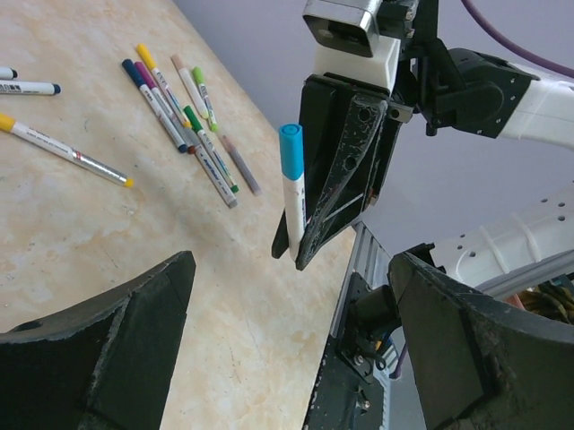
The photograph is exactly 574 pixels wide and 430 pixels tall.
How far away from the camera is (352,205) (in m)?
0.28

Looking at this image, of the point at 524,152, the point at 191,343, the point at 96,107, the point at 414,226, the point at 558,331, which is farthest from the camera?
the point at 414,226

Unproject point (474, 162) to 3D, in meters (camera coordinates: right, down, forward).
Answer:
(0.368, -0.107, 0.699)

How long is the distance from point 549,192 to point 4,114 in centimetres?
83.9

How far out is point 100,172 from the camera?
31.5 centimetres

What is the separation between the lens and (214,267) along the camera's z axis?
1.214ft

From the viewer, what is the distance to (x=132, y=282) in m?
0.11

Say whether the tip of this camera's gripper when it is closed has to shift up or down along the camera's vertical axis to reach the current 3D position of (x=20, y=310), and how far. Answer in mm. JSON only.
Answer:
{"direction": "down", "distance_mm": 40}

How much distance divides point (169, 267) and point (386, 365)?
46.8 cm

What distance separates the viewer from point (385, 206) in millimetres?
789

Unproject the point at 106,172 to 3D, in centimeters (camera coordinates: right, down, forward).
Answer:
(-16.9, -3.9, 31.8)

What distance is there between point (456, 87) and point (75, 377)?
315 millimetres

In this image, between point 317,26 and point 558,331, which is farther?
point 317,26

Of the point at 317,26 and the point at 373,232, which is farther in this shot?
the point at 373,232

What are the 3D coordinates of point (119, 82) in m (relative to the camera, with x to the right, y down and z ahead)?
(-0.207, -0.160, 0.418)

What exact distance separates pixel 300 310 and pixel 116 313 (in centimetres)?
37.7

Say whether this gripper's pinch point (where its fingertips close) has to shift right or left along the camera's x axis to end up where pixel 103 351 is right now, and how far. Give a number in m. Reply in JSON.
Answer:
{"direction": "left", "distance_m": 0.044}

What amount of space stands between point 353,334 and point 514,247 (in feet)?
0.76

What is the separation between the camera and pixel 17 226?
24.2cm

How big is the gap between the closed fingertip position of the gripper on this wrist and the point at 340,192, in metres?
0.10

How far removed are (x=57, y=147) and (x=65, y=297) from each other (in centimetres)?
13.1

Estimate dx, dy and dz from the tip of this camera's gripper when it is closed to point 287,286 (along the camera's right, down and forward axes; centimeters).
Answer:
(-0.6, 7.2, 30.3)

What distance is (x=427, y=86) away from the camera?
301 mm

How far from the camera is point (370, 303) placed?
50.1cm

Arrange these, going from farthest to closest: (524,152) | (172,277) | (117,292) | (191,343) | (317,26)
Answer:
1. (524,152)
2. (191,343)
3. (317,26)
4. (172,277)
5. (117,292)

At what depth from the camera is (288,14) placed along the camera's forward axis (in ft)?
2.25

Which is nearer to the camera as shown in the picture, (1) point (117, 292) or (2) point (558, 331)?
(2) point (558, 331)
